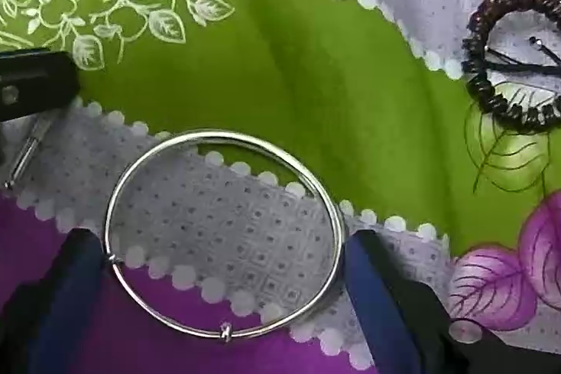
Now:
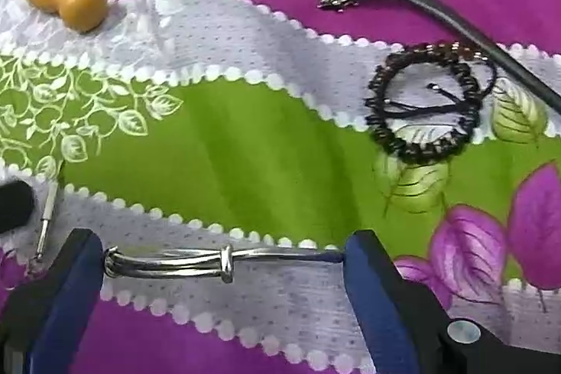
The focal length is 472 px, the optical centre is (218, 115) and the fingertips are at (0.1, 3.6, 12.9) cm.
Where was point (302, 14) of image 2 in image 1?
out of view
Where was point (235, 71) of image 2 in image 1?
out of view
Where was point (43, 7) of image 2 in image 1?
out of view
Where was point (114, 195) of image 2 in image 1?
[134, 117]
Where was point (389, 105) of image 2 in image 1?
[488, 53]
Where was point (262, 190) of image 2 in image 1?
[336, 135]
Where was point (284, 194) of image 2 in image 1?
[364, 144]
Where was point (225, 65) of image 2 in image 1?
out of view
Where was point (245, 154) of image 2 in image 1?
[317, 86]
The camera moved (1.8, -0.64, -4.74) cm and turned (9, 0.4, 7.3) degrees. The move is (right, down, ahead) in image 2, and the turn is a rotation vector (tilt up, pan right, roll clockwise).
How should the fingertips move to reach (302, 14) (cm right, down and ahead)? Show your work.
Match in image 1: out of view, so can't triangulate
Estimated depth ≈ 23.0 cm
Right of the camera = (x − centre x) × depth / focal length = (302 − 218) × 23.0 / 472 = 4.1 cm
Down from the camera = (y − centre y) × depth / focal length = (14 − 115) × 23.0 / 472 = -4.9 cm
Offset = (right, down, depth) − fingertips = (4.1, -4.9, 23.0) − (0.1, 3.6, 12.9) = (4.0, -8.5, 10.1) cm
Between the fingers? no
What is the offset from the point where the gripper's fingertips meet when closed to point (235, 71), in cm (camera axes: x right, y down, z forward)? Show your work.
Match in image 1: out of view, so can't triangulate
Estimated depth ≈ 19.4 cm
Right of the camera = (x − centre x) × depth / focal length = (235 − 218) × 19.4 / 472 = 0.7 cm
Down from the camera = (y − centre y) × depth / focal length = (71 − 115) × 19.4 / 472 = -1.8 cm
Offset = (right, down, depth) − fingertips = (0.7, -1.8, 19.4) − (0.1, 3.6, 12.9) = (0.6, -5.4, 6.5) cm
Between the fingers? no
